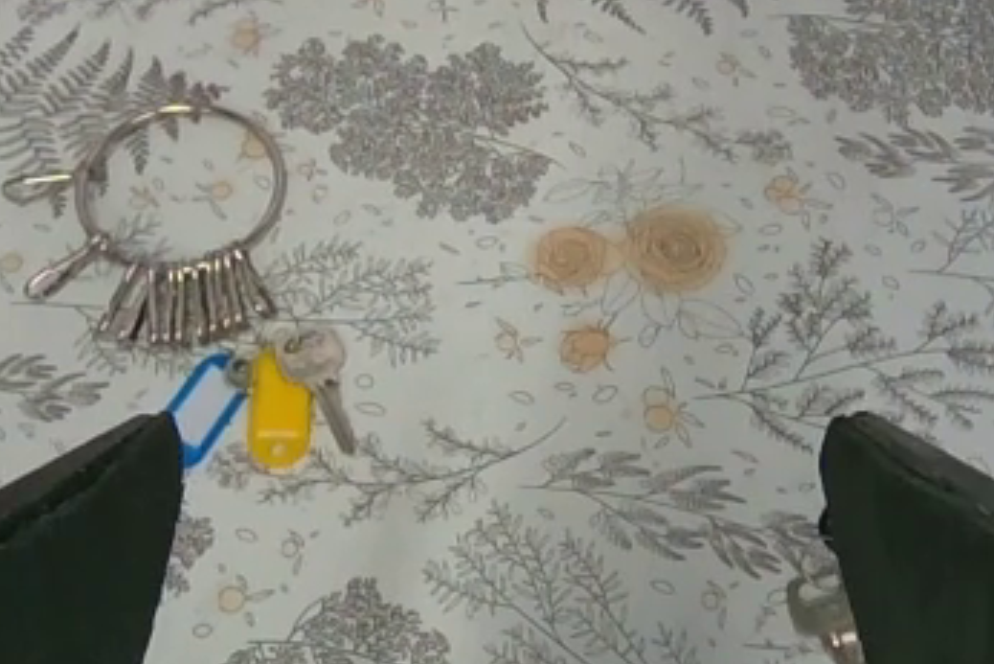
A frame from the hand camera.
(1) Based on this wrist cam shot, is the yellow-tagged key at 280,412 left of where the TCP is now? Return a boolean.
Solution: true
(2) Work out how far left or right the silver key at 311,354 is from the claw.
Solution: left: 7.5 cm
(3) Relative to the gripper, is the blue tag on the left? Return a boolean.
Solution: true
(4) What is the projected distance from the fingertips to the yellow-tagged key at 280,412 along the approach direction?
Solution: 15.1 cm
